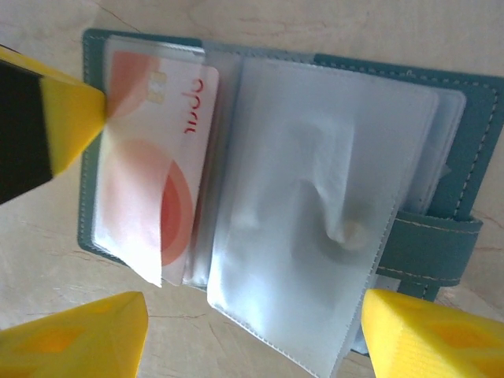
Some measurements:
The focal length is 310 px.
What's the distance between the gripper's fingertips and the teal card holder near (465, 118)?
Options: 9.7 inches | 16.4 inches | 5.7 inches | 3.4 inches

3.4 inches

Fingertips to the orange-red credit card near (150, 181): how far?
Options: 2.5 inches | 4.1 inches | 6.8 inches

2.5 inches

